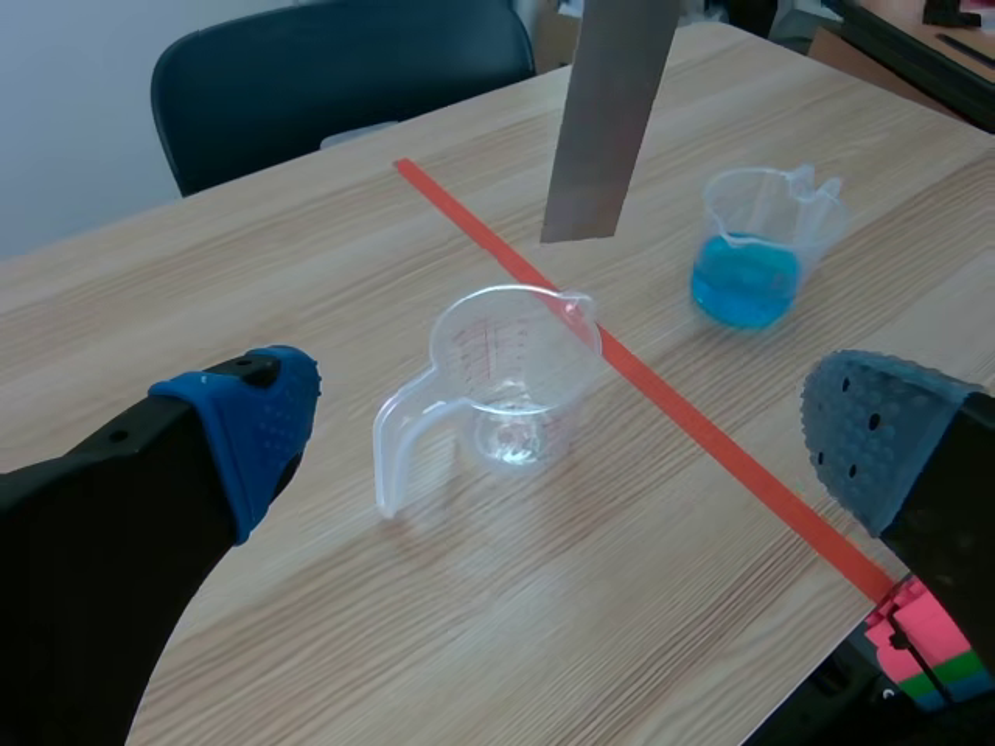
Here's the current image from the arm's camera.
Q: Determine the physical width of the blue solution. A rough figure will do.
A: 7 cm
